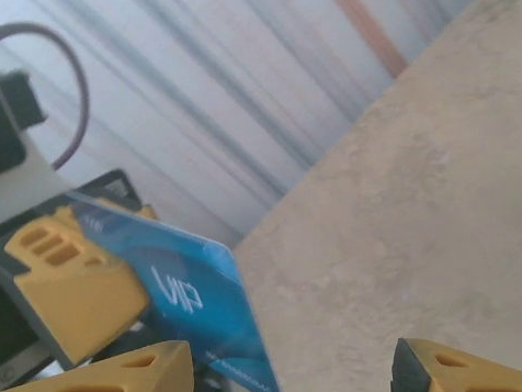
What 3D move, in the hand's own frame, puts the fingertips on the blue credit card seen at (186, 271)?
3 centimeters to the left, then 1 centimeter up, then 2 centimeters forward
